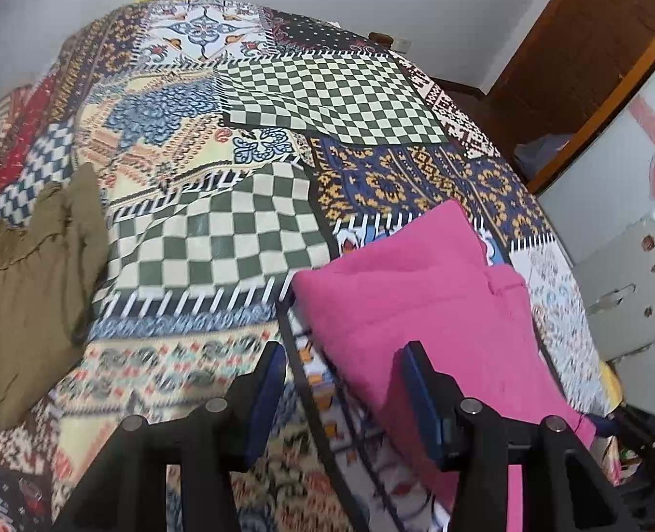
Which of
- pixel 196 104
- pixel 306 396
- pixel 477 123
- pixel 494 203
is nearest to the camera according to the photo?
pixel 306 396

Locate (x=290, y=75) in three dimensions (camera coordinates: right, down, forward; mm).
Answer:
(-51, -246, 326)

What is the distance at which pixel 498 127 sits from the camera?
5.335 ft

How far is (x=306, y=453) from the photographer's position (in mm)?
126

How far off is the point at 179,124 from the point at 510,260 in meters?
0.331

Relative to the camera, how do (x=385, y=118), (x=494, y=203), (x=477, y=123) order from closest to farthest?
(x=494, y=203), (x=385, y=118), (x=477, y=123)

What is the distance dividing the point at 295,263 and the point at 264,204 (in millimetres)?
48

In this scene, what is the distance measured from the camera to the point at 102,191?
196 mm

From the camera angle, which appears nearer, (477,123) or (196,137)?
(196,137)

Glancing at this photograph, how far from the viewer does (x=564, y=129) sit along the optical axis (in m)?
1.217

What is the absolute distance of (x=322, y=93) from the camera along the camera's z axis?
324 millimetres

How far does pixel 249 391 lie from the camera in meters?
0.087

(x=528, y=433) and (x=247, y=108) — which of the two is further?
(x=247, y=108)

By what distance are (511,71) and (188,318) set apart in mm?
2304

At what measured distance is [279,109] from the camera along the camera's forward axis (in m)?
0.253

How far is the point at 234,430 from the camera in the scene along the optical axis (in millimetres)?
69

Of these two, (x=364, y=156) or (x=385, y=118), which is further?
(x=385, y=118)

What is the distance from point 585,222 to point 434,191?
118.5 cm

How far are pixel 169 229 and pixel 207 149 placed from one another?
0.085m

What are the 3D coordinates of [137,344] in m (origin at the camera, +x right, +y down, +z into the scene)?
(-0.099, 0.040, 0.128)

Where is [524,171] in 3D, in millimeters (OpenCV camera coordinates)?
(1079, -533, 1314)

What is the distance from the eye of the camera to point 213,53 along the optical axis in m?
0.317

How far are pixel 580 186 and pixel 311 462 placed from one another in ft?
4.572
